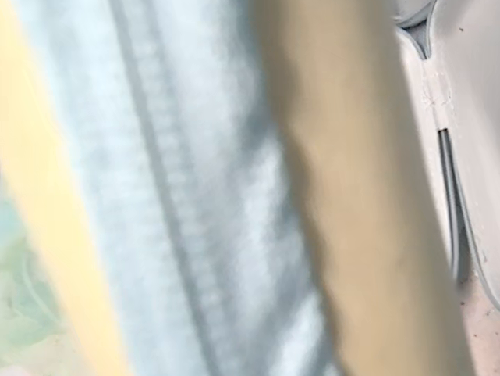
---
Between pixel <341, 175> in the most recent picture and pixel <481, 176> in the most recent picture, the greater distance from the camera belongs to pixel <481, 176> in the most recent picture.
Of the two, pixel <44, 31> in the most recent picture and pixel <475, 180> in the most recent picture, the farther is pixel <475, 180> in the most recent picture.
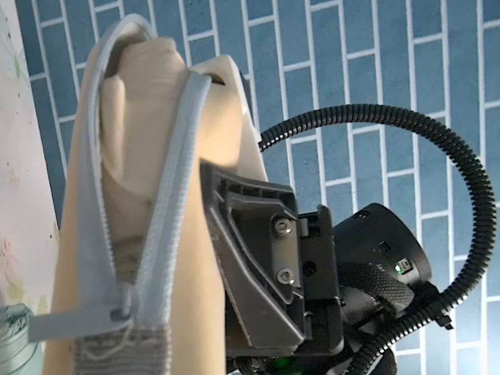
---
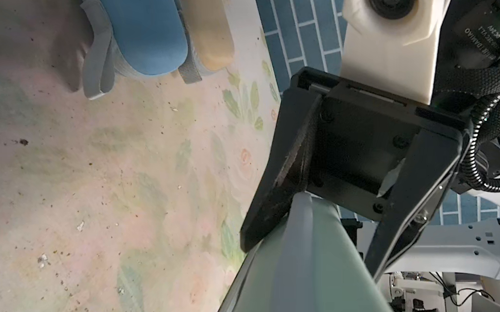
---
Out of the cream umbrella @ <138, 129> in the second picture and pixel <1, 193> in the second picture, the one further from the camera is pixel <1, 193> in the second picture.
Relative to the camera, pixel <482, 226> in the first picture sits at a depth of 246 mm.
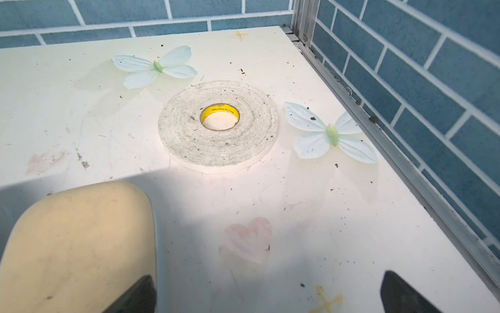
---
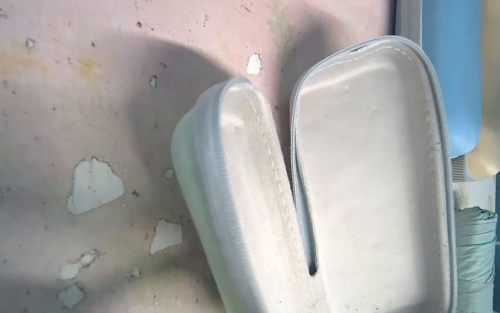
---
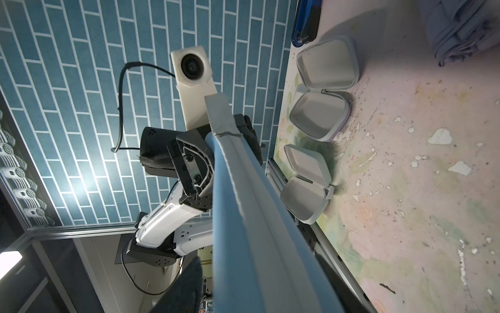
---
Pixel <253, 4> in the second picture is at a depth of 598 mm.
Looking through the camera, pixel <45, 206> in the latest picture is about 659 mm away.
